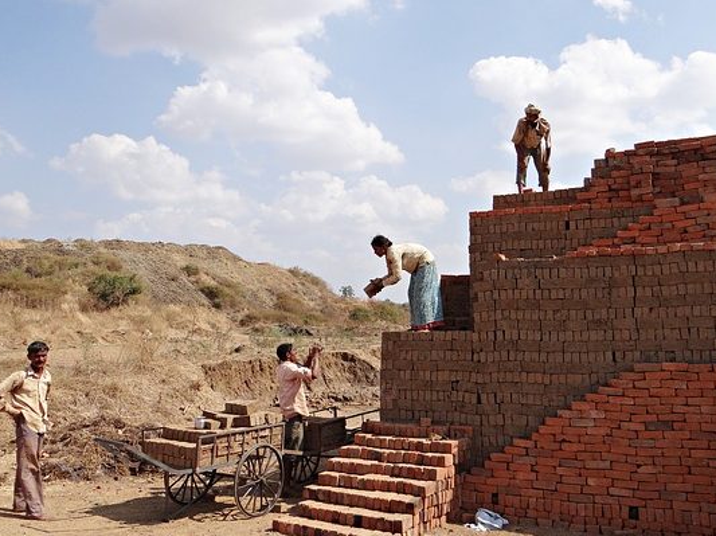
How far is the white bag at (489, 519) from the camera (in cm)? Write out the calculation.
Endpoints: (475, 512), (507, 526)
Actual size ~ 34.3 cm
Size in pixels = sqrt((507 - 475)**2 + (526 - 512)**2) = 35 px
Focal length ~ 580 px
Depth = focal length * actual size / size in pixels = 580 * 34.3 / 35 = 568.4 cm
